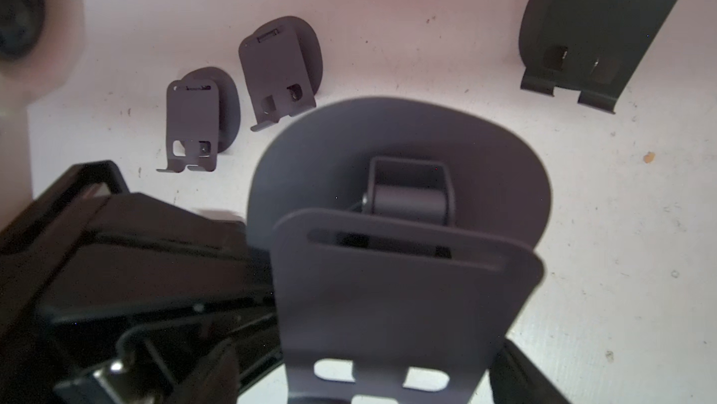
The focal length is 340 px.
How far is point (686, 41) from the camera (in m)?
0.232
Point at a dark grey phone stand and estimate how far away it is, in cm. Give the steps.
Location: (201, 97)
Edge pixels: (196, 170), (207, 66)
Apparent size = √((207 - 196)² + (170 - 66)²) = 105 px
True size ≈ 10.0 cm
Depth = focal length × true size / apparent size = 340 × 10.0 / 105 = 32.4 cm
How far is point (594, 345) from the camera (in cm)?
25.2
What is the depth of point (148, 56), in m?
0.371
